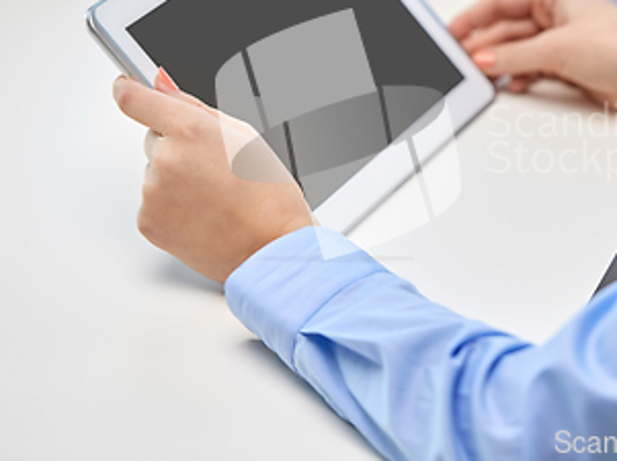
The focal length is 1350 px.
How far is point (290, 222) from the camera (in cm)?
89.6
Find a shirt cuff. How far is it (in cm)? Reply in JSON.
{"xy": [294, 283], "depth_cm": 86.6}
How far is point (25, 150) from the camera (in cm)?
93.0
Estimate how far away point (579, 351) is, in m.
0.775
